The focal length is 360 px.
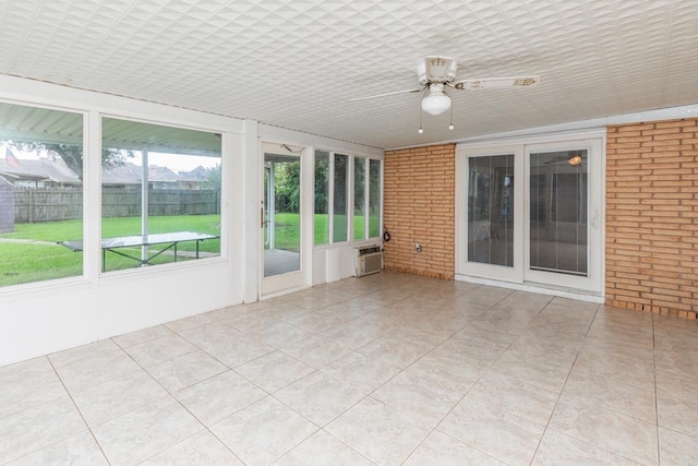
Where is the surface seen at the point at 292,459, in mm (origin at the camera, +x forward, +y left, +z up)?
(1902, 297, -1201)

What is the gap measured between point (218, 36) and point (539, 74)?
101 inches

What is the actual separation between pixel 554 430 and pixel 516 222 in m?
3.90

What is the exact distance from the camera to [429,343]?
11.4ft

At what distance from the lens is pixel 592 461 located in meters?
1.90

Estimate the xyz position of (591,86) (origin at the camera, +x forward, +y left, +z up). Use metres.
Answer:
(3.35, -2.26, 1.36)

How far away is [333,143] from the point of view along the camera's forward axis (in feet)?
19.6

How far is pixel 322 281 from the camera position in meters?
5.99

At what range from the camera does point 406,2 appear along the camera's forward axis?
1951 millimetres

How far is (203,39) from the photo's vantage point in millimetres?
2377

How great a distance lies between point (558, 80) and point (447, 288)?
335 centimetres

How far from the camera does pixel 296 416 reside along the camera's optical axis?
2.29 meters

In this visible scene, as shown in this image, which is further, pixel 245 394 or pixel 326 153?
pixel 326 153

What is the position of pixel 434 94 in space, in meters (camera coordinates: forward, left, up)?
(2.62, -0.63, 1.01)

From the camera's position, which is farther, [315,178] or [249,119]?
[315,178]

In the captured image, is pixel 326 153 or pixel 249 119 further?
pixel 326 153

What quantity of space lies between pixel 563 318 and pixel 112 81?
17.3 feet

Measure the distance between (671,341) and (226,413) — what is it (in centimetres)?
412

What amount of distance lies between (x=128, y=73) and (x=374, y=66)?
6.68 ft

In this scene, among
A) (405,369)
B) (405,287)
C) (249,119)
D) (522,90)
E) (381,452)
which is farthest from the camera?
(405,287)

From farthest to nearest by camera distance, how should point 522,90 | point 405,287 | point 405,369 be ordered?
1. point 405,287
2. point 522,90
3. point 405,369

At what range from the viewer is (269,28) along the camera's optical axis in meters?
2.24

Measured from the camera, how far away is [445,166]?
20.6 feet
